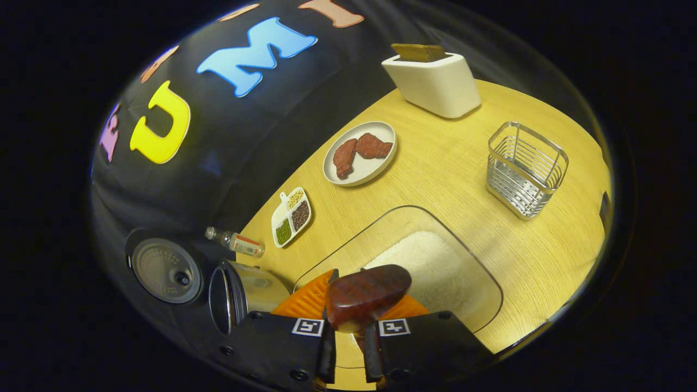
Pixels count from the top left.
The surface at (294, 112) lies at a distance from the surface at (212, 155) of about 343 millimetres.
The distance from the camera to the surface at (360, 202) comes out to 356 millimetres.
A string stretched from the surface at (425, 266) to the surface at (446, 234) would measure 61 millimetres.
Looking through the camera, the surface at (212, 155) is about 454 millimetres away.
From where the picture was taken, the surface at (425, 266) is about 210 millimetres away.
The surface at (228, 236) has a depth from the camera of 402 millimetres.
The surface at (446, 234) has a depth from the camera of 221 millimetres.
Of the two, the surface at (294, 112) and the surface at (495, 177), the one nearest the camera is the surface at (495, 177).
